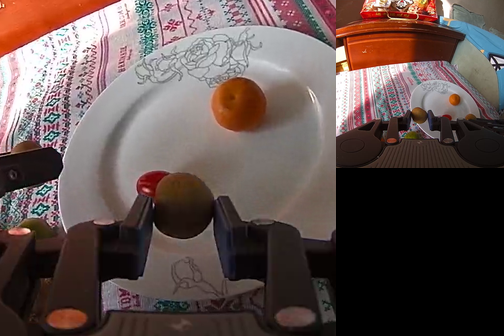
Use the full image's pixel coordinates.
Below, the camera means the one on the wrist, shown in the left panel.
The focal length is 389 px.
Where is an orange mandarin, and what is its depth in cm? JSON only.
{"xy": [238, 104], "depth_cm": 22.2}
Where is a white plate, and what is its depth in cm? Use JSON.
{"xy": [317, 149], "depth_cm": 20.5}
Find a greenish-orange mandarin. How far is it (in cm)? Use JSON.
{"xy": [184, 204], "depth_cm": 13.5}
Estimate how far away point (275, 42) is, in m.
0.266
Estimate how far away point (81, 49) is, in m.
0.376
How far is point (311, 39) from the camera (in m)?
0.252
